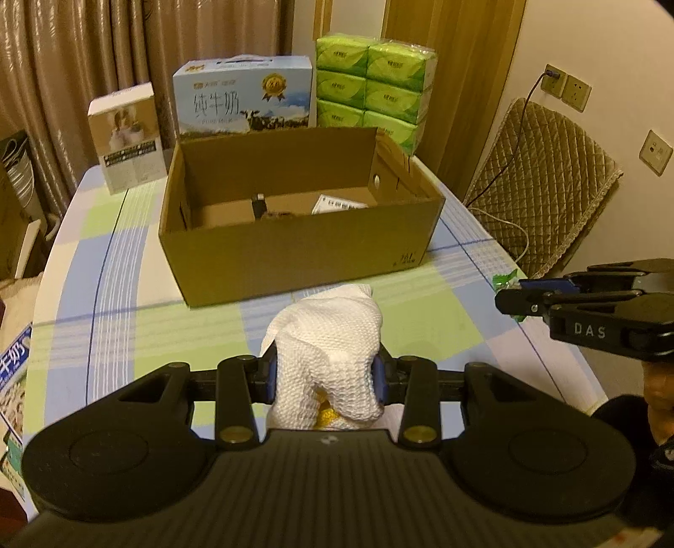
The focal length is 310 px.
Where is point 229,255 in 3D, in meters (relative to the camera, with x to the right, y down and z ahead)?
(-0.108, -0.014, 0.328)

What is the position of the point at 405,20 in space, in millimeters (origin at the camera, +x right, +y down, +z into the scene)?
(188, -607, 573)

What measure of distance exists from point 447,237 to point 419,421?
49.5 cm

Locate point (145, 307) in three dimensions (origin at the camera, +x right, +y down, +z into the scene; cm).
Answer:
(-24.5, 5.2, 36.9)

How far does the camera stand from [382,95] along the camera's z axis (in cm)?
61.8

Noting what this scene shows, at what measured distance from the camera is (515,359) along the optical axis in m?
0.361

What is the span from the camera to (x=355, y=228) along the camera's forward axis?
35.5 centimetres

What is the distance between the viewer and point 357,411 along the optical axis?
4.37 inches

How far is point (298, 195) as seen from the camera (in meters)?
0.548

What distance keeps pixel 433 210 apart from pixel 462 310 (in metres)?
0.149

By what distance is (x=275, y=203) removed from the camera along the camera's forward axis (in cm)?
52.7

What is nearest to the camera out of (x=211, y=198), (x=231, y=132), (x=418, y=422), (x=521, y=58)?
(x=418, y=422)

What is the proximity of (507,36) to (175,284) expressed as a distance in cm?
111.2

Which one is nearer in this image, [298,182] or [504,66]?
[298,182]

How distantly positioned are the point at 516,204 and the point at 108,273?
1.047 m

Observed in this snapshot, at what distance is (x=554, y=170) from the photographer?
27.33 inches

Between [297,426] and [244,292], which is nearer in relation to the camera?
[297,426]

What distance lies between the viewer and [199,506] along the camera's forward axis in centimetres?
3.8

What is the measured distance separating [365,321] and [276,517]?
10.0 cm

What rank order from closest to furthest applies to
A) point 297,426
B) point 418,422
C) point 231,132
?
point 418,422 → point 297,426 → point 231,132

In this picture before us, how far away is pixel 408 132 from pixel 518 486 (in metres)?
0.717

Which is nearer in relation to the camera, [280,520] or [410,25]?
[280,520]

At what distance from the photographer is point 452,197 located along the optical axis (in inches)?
23.66
